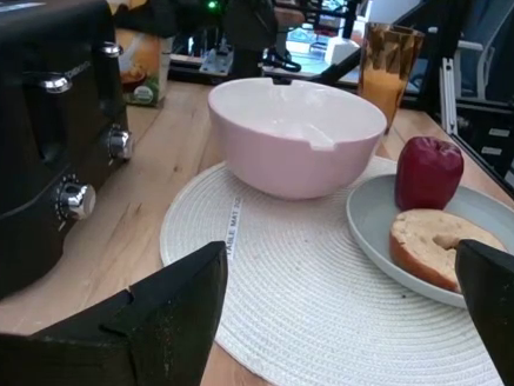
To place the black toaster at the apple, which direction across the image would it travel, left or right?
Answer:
Right
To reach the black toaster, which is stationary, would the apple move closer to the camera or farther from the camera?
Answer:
Closer
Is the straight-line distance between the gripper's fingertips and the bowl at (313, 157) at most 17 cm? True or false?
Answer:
False
